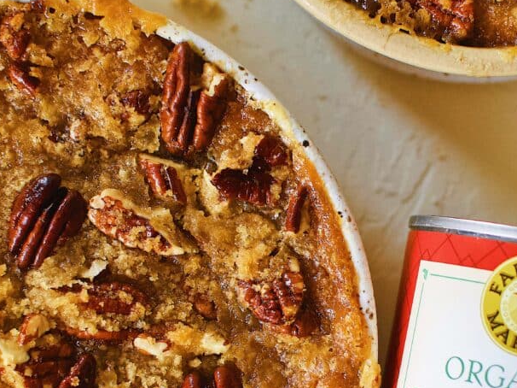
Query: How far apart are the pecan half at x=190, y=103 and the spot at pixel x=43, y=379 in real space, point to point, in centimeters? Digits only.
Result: 8.5
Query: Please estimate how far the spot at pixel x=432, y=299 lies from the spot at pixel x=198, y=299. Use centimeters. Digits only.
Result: 6.6
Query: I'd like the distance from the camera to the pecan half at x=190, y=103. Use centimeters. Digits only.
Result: 34.7
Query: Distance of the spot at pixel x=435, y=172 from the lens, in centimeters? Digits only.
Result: 40.7
